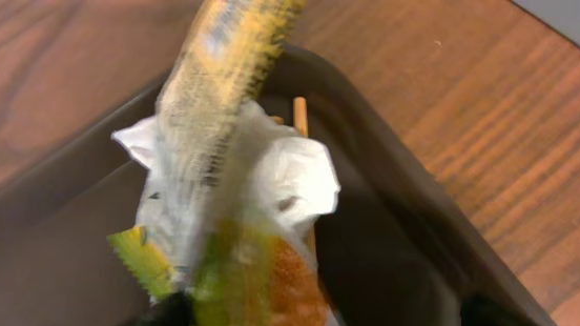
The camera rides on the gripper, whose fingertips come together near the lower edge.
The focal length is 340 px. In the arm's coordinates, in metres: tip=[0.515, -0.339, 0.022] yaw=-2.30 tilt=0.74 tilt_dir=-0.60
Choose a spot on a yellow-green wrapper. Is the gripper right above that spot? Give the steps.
Yellow-green wrapper: at (241, 267)
Spot straight below the gripper: (323, 310)
Offset right in the picture ≈ -0.018 m
Offset up in the picture ≈ 0.011 m
Picture right, in the arm's axes = (cos(yaw), sin(yaw)) = (cos(-2.30), sin(-2.30)) = (-0.666, -0.746)
Picture up, in the arm's axes = (-sin(yaw), cos(yaw)) = (0.746, -0.666)
Move = offset right * picture right + offset up * picture up = -0.018 * (-0.666, -0.746) + 0.011 * (0.746, -0.666) = (0.020, 0.006) m
New position = tip + move = (0.515, -0.339) + (0.020, 0.006) = (0.535, -0.333) m
Length of the move = sqrt(0.020^2 + 0.006^2) = 0.021 m
Lined up (within 0.02 m)? 0.021 >= 0.02, so no
